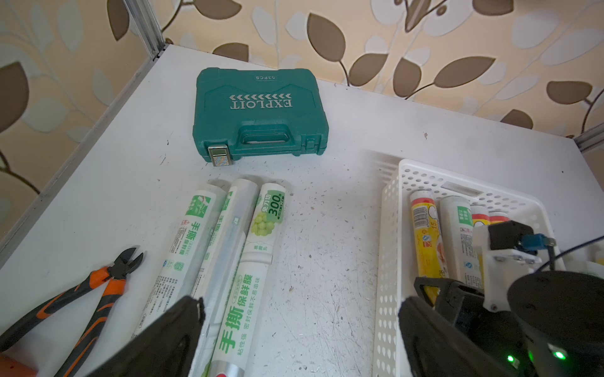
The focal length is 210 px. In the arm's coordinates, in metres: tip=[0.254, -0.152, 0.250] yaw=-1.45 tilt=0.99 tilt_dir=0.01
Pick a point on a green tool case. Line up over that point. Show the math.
Green tool case: pixel (261, 114)
Spot straight below the gripper: (273, 310)
Gap right in the picture ≈ -0.043 m
Gap up in the picture ≈ 0.300 m
Picture right, in the arm's axes = (cos(yaw), sin(yaw)) = (cos(-1.45), sin(-1.45)) = (0.121, -0.993)
Picture up, in the arm's axes = (-sin(yaw), cos(yaw)) = (0.993, 0.121)
Move = gap right * picture right + gap up * picture up = -0.043 * (0.121, -0.993) + 0.300 * (0.993, 0.121) = (0.293, 0.079) m
Target = tip + move = (0.254, -0.152) + (0.293, 0.079) = (0.547, -0.073) m
Length of the move = sqrt(0.293^2 + 0.079^2) = 0.303 m
Lined up before the move (within 0.02 m)? 0.303 >= 0.02, so no
